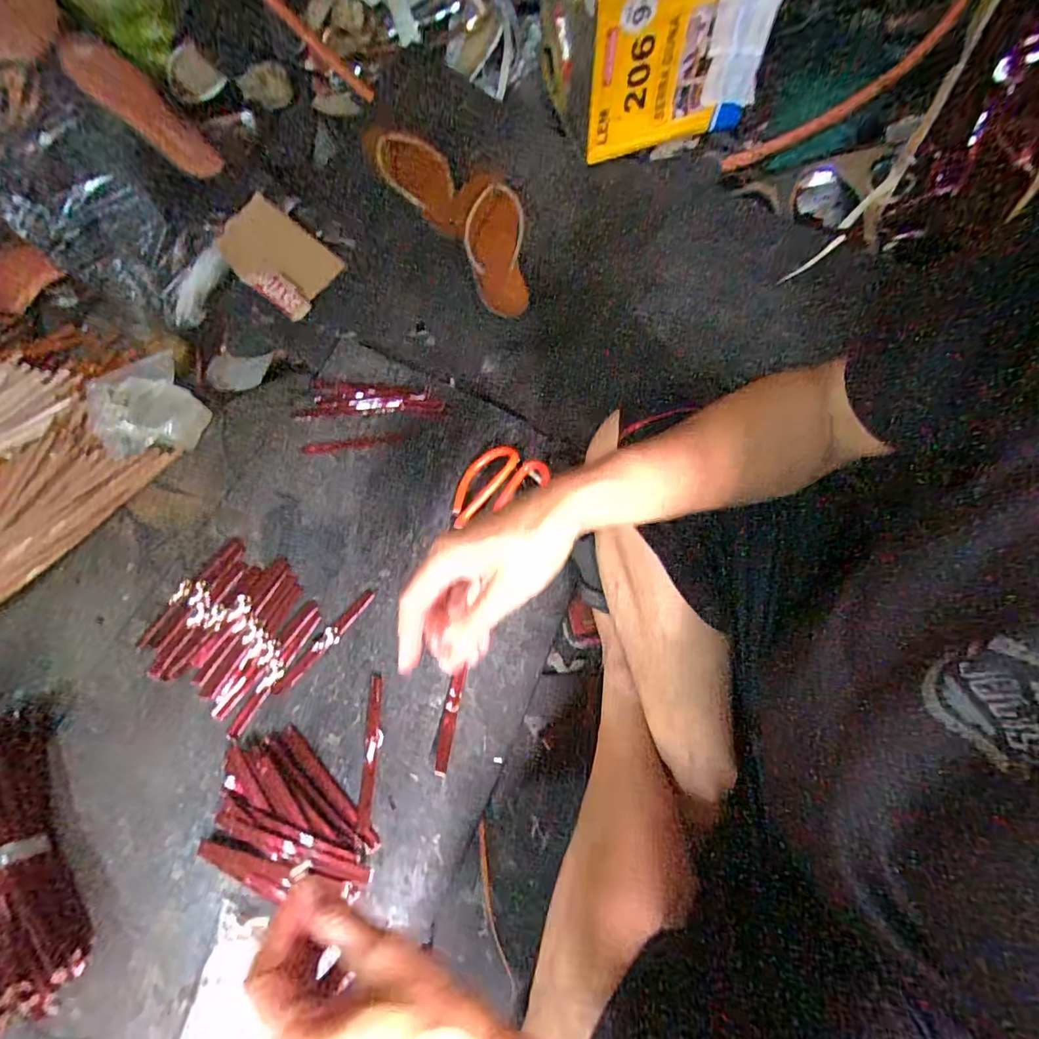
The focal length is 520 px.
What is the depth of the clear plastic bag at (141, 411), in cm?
66.6
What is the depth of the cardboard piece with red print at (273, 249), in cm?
76.1
